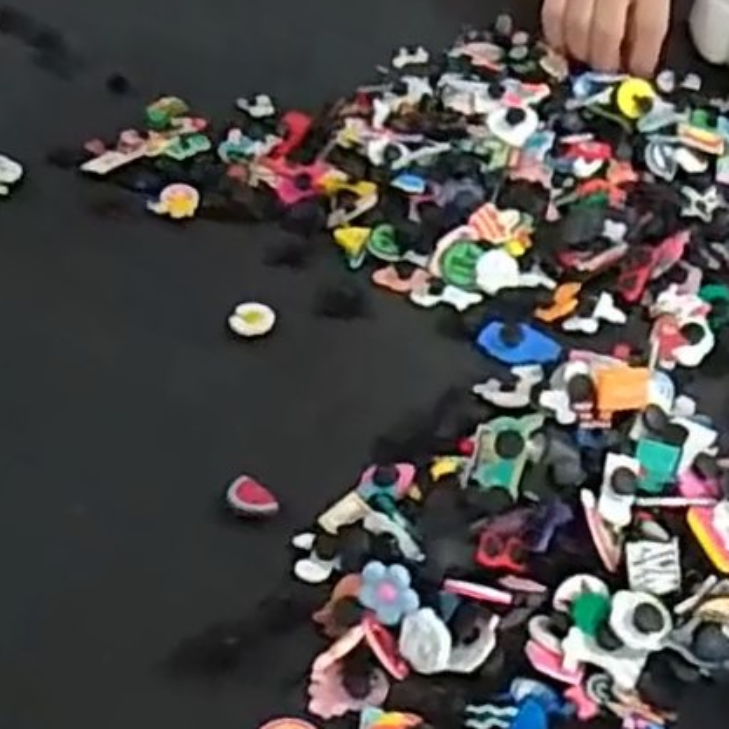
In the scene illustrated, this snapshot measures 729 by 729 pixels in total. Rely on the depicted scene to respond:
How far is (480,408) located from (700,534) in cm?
11.9

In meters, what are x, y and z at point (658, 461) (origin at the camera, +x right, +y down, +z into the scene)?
(0.117, 0.039, 0.416)

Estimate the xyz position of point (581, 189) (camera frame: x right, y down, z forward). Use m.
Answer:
(0.121, -0.097, 0.590)

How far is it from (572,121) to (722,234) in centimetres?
12.8

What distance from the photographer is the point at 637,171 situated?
60.9 cm

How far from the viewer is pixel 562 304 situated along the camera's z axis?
52.3 centimetres

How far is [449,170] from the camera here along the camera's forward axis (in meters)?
0.60

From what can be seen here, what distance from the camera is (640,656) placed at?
36.9 centimetres

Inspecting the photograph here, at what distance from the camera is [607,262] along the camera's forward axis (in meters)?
0.55

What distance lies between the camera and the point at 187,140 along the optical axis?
2.155 feet

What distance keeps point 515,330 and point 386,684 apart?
200 millimetres

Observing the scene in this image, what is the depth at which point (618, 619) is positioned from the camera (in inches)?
14.58

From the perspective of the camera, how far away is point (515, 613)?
0.39 meters

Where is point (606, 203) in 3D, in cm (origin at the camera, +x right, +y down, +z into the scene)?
(13.1, -8.7, 57.3)

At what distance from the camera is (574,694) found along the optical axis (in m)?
0.37

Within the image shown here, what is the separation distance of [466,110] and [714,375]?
245 mm
